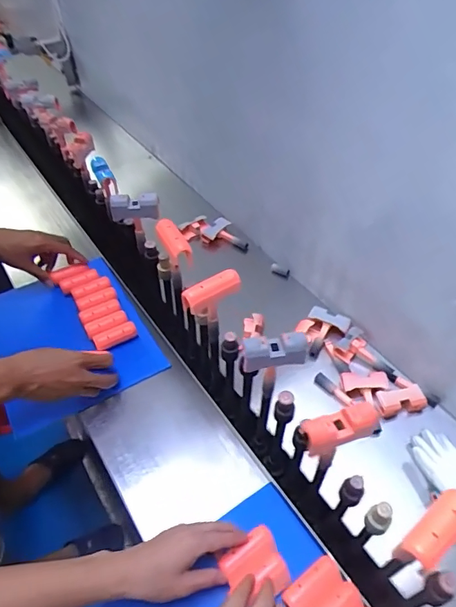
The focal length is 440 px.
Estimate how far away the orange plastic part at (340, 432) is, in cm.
44.1
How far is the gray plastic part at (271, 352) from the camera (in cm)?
50.9
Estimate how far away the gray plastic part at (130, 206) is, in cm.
69.0
